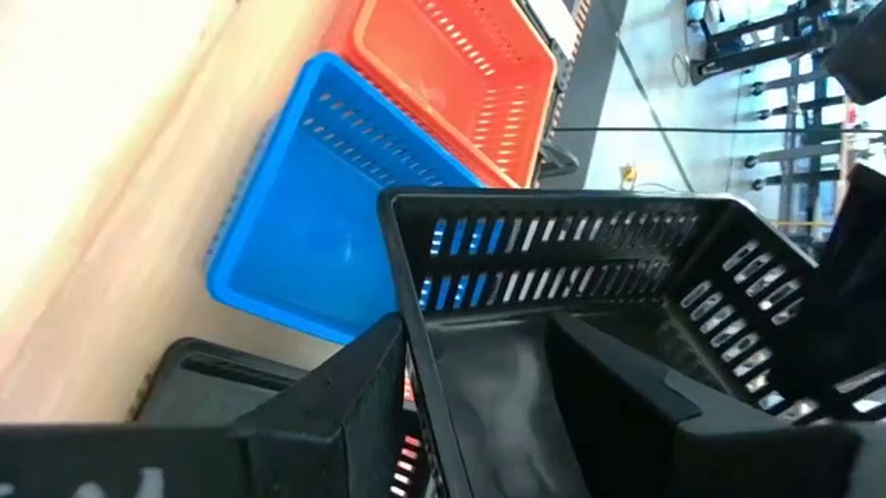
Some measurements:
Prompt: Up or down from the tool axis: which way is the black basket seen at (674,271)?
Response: It's down.

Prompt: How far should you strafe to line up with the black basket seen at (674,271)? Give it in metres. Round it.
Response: Should be 0.10 m to the right.

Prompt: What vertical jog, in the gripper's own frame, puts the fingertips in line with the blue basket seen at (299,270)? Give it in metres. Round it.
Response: It's 0.04 m down.

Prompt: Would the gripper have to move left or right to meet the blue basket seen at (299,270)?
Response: left

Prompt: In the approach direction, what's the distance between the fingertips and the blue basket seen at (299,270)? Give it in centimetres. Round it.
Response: About 13 cm along the axis.

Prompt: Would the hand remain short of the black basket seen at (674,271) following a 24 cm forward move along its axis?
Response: no

